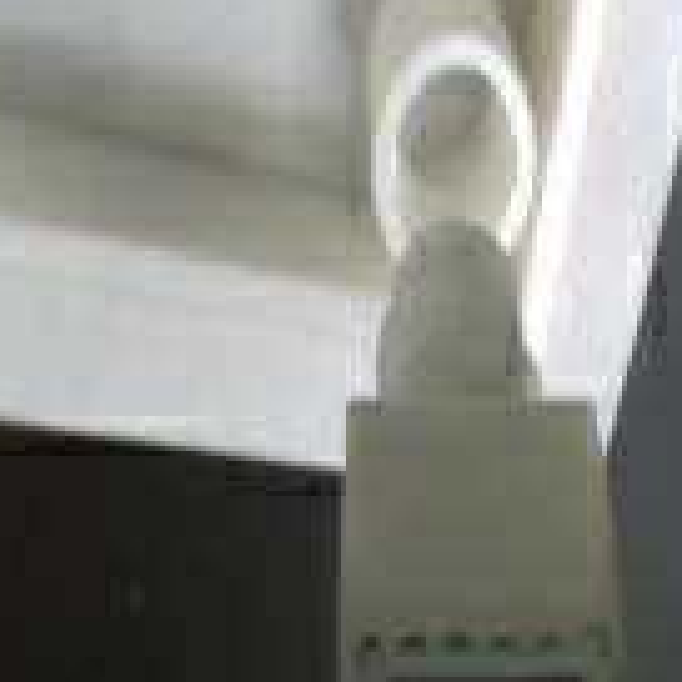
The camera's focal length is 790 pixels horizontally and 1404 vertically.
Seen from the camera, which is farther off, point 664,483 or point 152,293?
point 664,483
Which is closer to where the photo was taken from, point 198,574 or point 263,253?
point 263,253
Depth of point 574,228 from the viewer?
~16.4 centimetres
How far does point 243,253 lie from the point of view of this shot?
~16.9 centimetres
